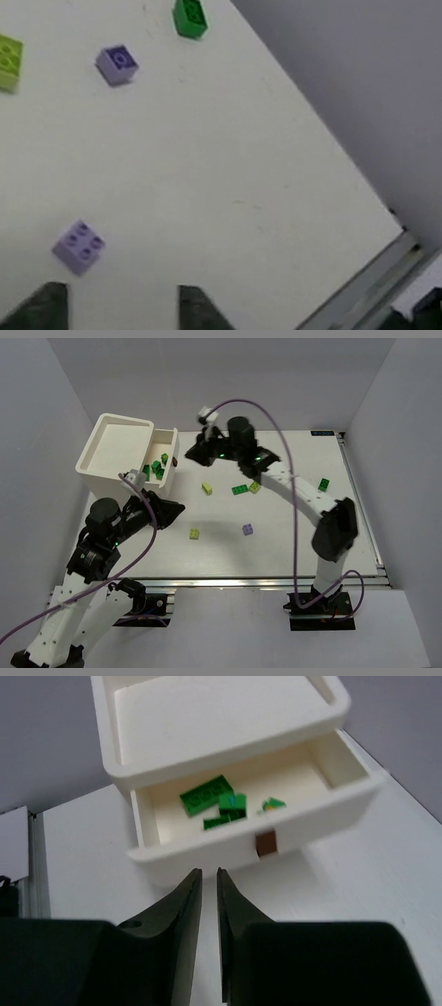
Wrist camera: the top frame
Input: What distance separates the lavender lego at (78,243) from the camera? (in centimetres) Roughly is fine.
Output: 52
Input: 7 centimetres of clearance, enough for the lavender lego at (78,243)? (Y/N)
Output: Y
